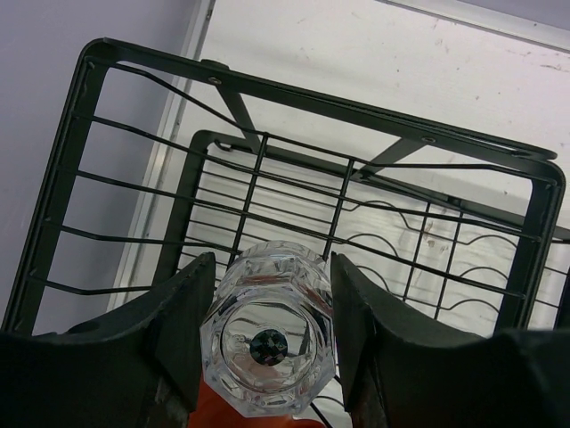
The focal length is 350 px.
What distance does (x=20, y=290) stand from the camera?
143 mm

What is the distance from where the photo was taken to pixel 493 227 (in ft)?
1.079

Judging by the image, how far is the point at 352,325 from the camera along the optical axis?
10.2cm

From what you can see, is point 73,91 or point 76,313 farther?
point 76,313

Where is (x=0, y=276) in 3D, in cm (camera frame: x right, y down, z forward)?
(-21.9, 4.5, 25.9)

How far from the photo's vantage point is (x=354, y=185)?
1.184 ft

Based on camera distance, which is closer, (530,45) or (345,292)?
(345,292)

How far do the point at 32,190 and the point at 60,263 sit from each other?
89 mm

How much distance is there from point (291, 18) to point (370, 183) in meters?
0.205

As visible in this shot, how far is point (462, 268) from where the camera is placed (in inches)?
14.17

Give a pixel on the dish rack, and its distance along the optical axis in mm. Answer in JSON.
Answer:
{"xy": [311, 99], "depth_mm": 136}

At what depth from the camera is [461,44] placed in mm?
378

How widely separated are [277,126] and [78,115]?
25.9cm

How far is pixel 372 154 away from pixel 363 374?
0.322m

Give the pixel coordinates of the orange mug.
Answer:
(222, 417)

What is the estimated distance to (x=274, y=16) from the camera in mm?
383

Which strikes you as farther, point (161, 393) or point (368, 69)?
point (368, 69)

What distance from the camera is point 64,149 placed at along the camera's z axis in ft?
0.471

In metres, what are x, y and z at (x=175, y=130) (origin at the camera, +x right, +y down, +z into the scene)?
(-0.133, -0.099, 0.398)
